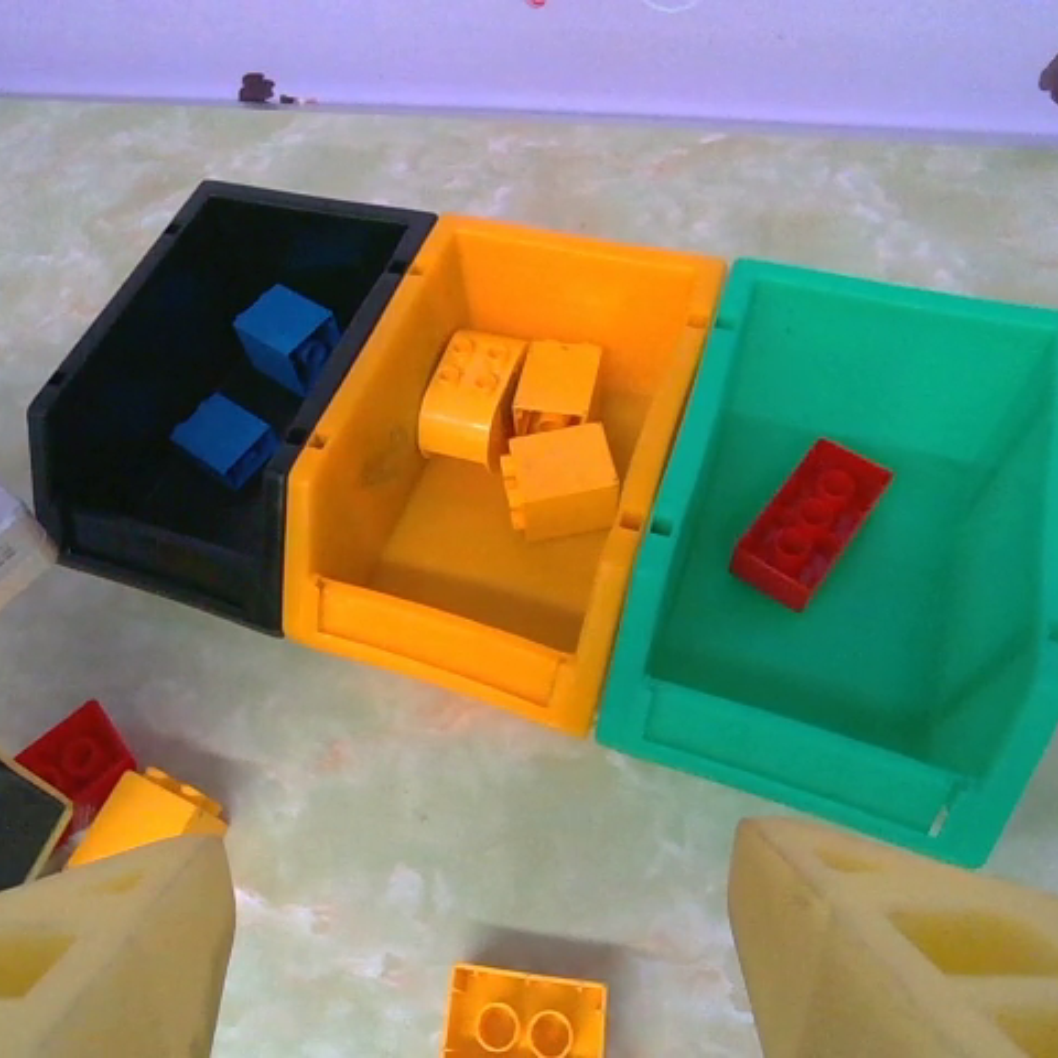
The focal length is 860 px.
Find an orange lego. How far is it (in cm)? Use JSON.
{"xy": [525, 1015], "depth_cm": 25.8}
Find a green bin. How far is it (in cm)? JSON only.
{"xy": [790, 763], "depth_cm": 26.7}
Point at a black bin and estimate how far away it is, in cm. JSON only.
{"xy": [159, 554], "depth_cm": 34.1}
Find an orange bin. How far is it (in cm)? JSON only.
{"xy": [433, 631], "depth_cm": 30.2}
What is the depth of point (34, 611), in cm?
38.3
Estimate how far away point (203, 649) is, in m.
0.361
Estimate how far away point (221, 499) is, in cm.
39.6
